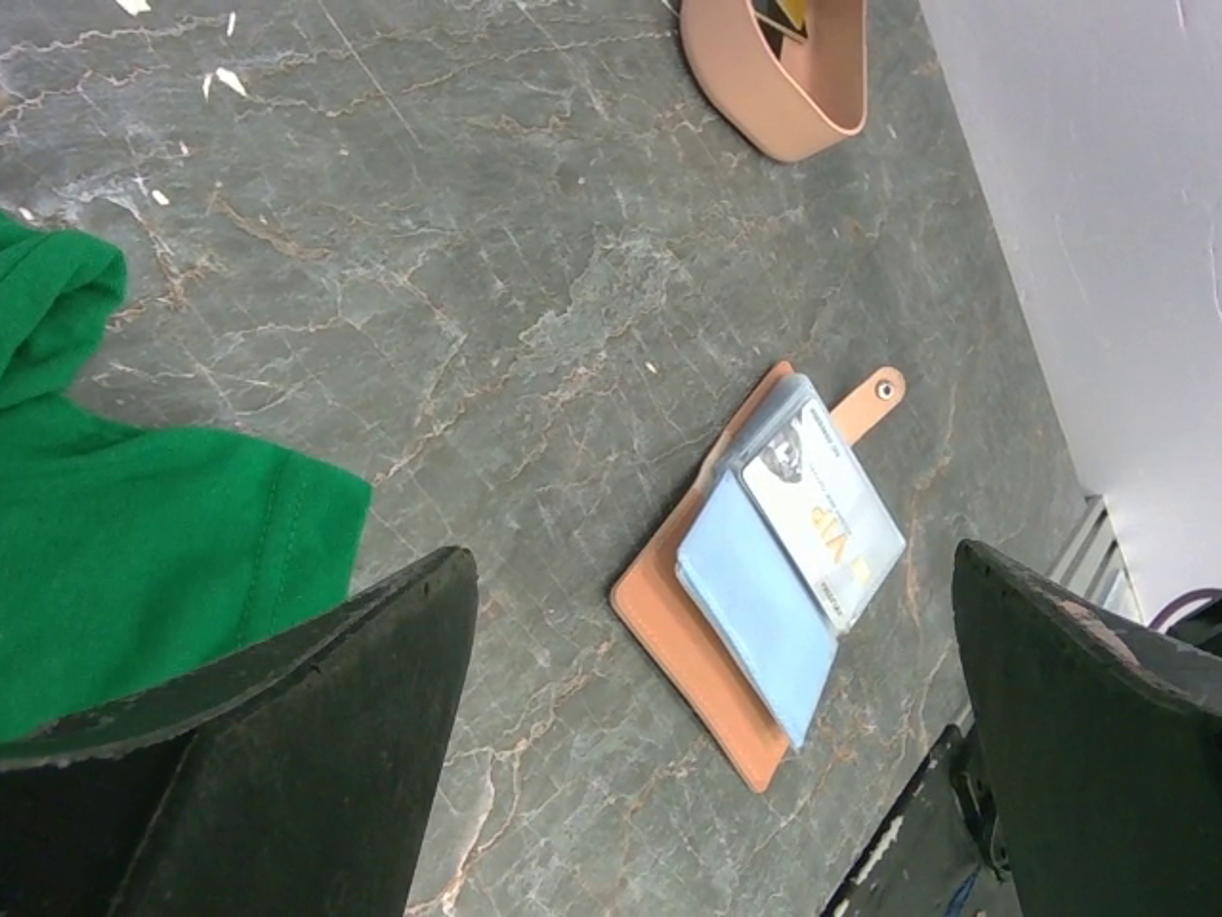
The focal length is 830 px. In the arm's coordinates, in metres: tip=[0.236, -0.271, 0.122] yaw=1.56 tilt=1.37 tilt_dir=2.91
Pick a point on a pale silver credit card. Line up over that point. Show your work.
Pale silver credit card: at (806, 482)
Going straight down, the gripper lands at: (400, 642)
Error right in the image ≈ 0.156 m
Error up in the image ≈ 0.083 m
Image right, in the arm's axes = (cos(yaw), sin(yaw)) = (cos(1.56), sin(1.56)) = (0.011, 1.000)
Image up, in the arm's axes = (-sin(yaw), cos(yaw)) = (-1.000, 0.011)
Move = error right · image right + error up · image up = 0.156 · (0.011, 1.000) + 0.083 · (-1.000, 0.011) = (-0.081, 0.157) m
Target = tip + move = (0.236, -0.271) + (-0.081, 0.157) = (0.155, -0.114) m
Length of the move = √((-0.081)² + 0.157²) = 0.177 m
Lined up to begin with (within 0.02 m)? 0.177 ≥ 0.02, so no
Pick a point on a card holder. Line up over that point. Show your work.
Card holder: at (655, 606)
Going straight down, the gripper lands at: (400, 642)
Error right in the image ≈ 0.088 m
Error up in the image ≈ 0.022 m
Image right, in the arm's axes = (cos(yaw), sin(yaw)) = (cos(1.56), sin(1.56)) = (0.011, 1.000)
Image up, in the arm's axes = (-sin(yaw), cos(yaw)) = (-1.000, 0.011)
Move = error right · image right + error up · image up = 0.088 · (0.011, 1.000) + 0.022 · (-1.000, 0.011) = (-0.021, 0.088) m
Target = tip + move = (0.236, -0.271) + (-0.021, 0.088) = (0.215, -0.183) m
Length of the move = √((-0.021)² + 0.088²) = 0.090 m
Lined up to begin with (within 0.02 m)? 0.090 ≥ 0.02, so no
